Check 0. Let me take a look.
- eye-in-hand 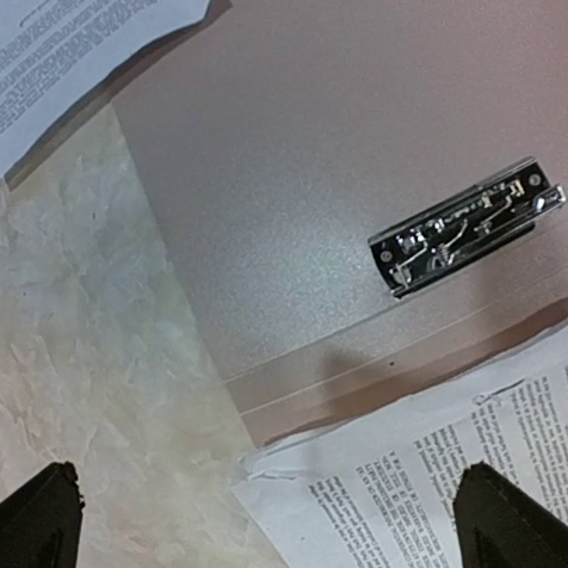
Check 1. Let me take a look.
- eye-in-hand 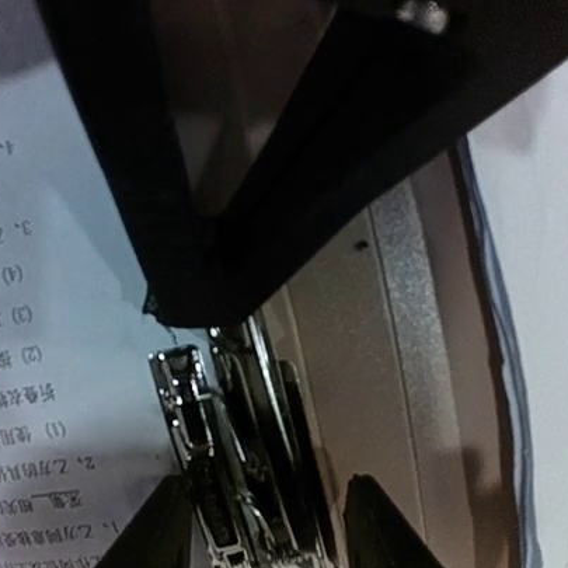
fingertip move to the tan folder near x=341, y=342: right 1.5 cm, up 2.8 cm and forward 1.9 cm
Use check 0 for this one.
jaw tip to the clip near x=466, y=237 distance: 17.4 cm
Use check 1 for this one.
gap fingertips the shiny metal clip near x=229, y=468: 1.1 cm
